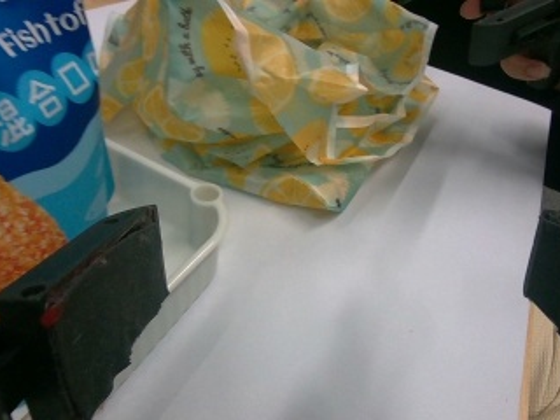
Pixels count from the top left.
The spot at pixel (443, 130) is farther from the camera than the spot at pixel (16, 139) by 9 inches.
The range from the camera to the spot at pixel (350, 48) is 14 inches.
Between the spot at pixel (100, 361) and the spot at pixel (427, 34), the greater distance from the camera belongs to the spot at pixel (427, 34).
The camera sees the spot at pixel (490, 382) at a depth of 7 inches.
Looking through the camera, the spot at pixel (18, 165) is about 5 inches away.
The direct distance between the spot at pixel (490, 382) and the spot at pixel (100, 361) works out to 7 inches.
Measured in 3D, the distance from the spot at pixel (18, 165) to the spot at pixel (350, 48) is 13 inches.
